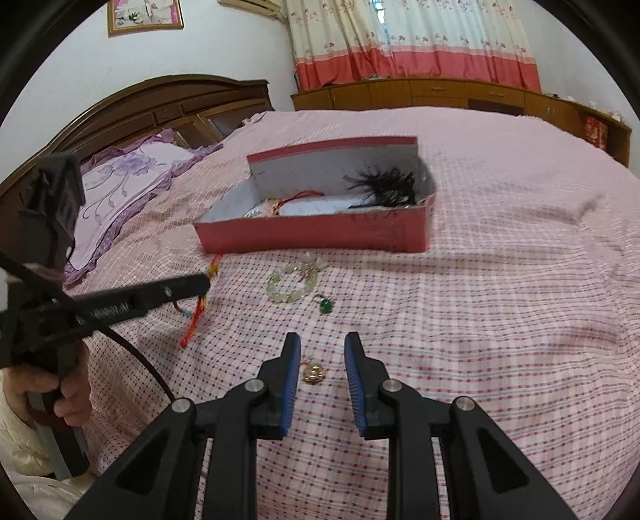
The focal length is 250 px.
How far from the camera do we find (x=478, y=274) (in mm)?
174

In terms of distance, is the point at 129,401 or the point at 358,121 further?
the point at 358,121

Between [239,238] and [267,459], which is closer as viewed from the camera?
[267,459]

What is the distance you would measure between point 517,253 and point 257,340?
0.759 feet

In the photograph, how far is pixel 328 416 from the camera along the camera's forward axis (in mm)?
124

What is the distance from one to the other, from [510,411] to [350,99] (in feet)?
7.983

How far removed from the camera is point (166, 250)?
32.7cm

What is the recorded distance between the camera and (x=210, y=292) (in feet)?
0.757

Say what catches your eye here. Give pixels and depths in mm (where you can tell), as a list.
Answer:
- small gold pendant (313, 375): 144 mm
- pale green bead bracelet (292, 282)

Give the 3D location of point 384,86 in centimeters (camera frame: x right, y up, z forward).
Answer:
(56.2, 169.6, 163.4)

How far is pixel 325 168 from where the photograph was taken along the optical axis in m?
0.341

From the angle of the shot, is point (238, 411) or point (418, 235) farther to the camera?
point (418, 235)

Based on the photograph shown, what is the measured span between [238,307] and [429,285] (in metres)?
0.160

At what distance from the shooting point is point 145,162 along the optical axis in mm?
664

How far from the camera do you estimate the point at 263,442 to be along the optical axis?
0.120 metres

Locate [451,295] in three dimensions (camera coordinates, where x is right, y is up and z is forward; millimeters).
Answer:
(98, -13, 167)

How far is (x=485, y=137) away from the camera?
0.481m

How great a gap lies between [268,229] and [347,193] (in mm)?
171
